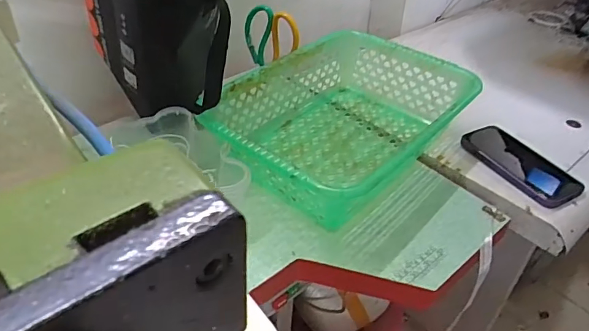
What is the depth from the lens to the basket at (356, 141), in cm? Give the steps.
Edges: (278, 196), (424, 52)
Actual size parallel to the image plane ≈ 29.2 cm
Apparent size = √((424 - 278)² + (196 - 52)²) = 205 px
Focal length ≈ 460 px
Distance = focal length · actual size / apparent size = 460 · 29.2 / 205 = 65.5 cm
